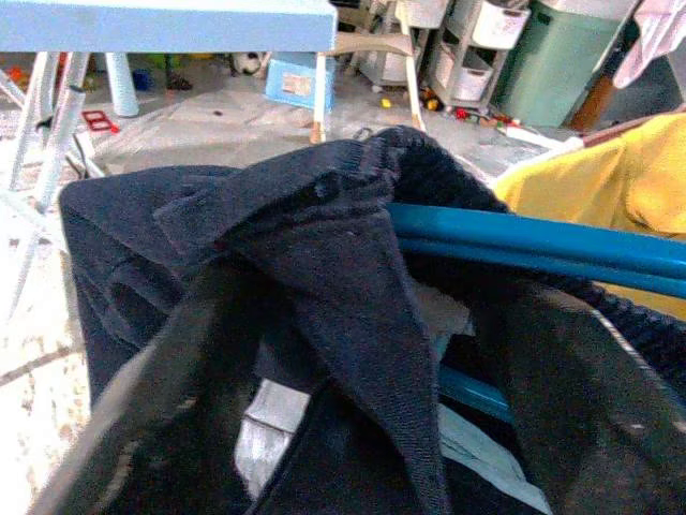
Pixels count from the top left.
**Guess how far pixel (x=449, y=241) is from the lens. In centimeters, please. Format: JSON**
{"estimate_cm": 8.1}

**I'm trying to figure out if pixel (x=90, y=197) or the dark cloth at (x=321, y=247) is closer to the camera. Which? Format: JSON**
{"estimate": "dark cloth at (x=321, y=247)"}

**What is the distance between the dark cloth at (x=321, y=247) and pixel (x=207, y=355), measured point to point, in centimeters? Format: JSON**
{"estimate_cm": 2.5}

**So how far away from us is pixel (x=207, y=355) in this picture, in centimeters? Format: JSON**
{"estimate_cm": 6.3}

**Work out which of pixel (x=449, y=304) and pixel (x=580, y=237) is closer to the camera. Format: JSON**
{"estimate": "pixel (x=580, y=237)"}

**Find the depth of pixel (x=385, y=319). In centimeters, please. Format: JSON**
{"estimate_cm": 7.9}

